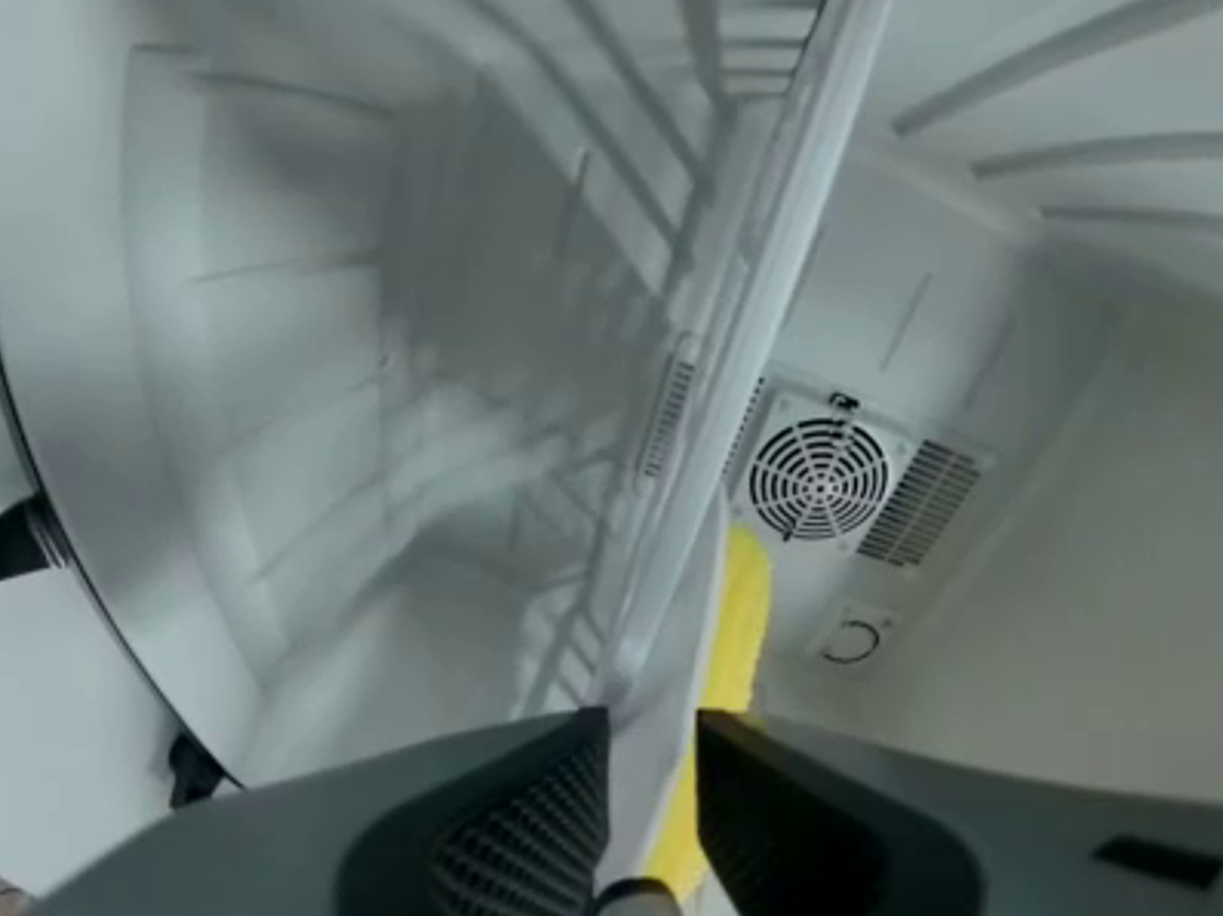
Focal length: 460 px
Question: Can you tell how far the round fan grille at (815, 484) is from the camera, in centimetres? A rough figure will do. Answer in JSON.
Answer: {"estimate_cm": 26}

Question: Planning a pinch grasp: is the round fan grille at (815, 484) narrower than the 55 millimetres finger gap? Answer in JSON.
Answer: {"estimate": false}

